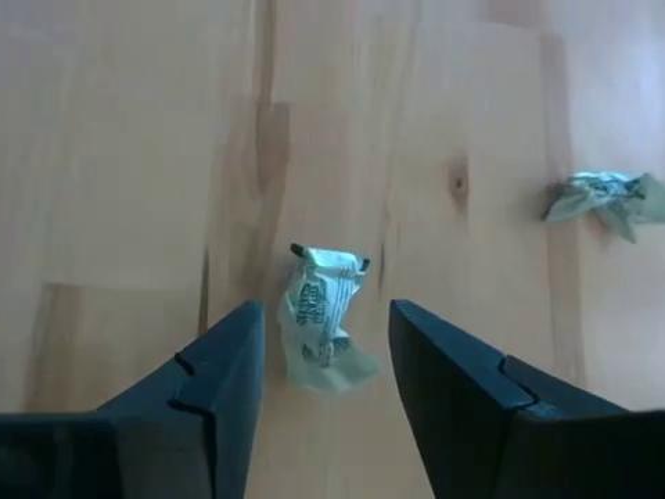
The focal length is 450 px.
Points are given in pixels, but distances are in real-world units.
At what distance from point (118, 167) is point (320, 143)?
0.06 m

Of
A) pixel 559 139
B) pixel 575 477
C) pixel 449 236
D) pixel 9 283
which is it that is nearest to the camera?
pixel 575 477

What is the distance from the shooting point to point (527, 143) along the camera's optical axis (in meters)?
0.17

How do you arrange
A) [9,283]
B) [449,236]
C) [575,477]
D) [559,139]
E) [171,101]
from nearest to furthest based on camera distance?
[575,477] → [9,283] → [171,101] → [449,236] → [559,139]

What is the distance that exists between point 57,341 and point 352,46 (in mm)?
132

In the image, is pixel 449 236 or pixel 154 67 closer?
pixel 154 67

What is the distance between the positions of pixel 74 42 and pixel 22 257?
0.07 m

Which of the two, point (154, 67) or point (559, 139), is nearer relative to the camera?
point (154, 67)

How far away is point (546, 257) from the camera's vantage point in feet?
0.54

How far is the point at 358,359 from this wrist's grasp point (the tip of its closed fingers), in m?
0.02

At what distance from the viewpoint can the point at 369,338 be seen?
0.14m

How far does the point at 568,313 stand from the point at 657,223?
0.05 metres

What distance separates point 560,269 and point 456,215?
0.143 ft

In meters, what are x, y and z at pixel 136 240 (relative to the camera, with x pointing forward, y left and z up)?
(0.126, 0.057, 0.003)

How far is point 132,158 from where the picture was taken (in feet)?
0.42

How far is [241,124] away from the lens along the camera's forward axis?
141 mm

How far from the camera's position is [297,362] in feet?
0.42

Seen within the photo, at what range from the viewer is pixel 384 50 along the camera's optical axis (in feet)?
0.53

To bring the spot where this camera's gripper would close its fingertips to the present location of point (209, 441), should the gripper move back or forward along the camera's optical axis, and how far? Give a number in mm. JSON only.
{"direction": "back", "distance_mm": 54}

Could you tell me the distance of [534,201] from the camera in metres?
0.17

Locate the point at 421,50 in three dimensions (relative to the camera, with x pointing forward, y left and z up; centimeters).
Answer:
(16.5, -3.2, 7.2)

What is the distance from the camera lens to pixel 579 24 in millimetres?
189

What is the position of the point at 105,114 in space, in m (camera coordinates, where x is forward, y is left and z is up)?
(0.129, 0.068, 0.040)

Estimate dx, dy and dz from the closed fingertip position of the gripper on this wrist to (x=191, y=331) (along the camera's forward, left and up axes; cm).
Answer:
(1.6, 4.1, -0.5)

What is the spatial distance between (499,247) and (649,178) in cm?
5.9

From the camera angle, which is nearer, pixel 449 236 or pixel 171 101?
pixel 171 101

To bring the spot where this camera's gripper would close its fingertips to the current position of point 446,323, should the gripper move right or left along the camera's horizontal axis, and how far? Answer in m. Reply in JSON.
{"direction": "right", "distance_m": 0.023}
